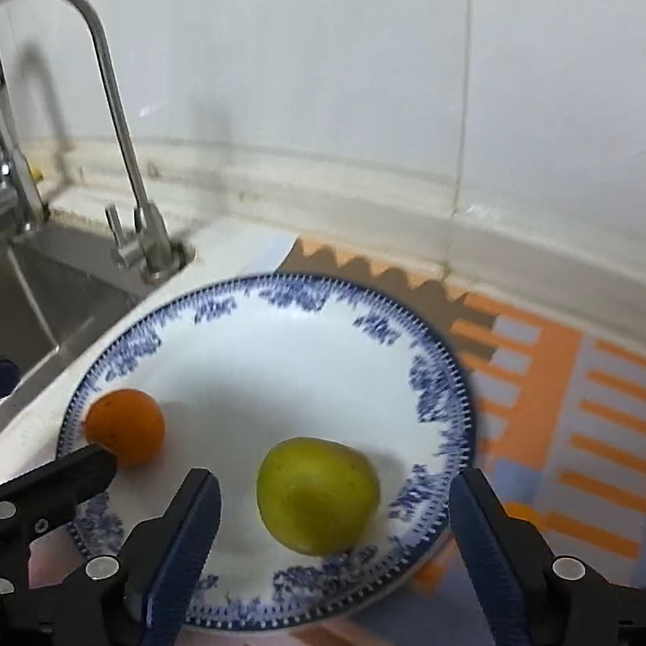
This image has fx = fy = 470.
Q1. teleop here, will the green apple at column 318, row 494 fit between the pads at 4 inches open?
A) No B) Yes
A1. B

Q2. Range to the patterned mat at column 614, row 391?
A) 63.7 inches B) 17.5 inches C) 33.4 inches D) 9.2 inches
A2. D

